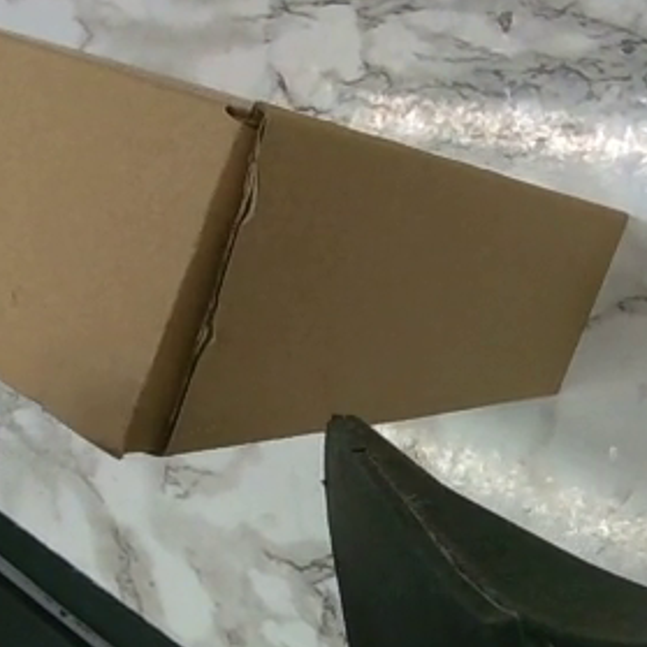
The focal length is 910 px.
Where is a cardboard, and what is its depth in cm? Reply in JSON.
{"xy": [191, 267], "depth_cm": 14.6}
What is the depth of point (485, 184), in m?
0.204
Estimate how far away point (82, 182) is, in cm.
16.3
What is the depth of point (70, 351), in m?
0.155
